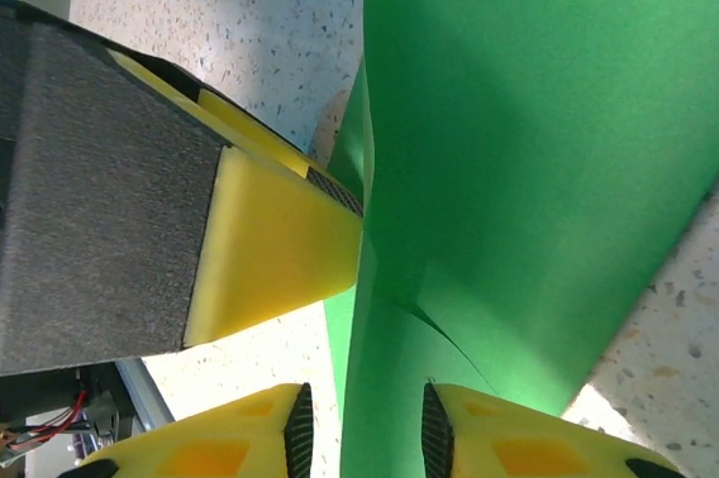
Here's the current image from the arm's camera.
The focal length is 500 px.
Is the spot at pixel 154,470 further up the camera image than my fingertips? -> No.
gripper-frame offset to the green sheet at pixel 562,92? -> 40 mm to the right; 52 mm up; 34 mm forward.
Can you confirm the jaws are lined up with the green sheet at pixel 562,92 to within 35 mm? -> No.
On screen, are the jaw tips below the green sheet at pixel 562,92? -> Yes.
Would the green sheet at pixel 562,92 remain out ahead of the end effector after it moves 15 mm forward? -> Yes.
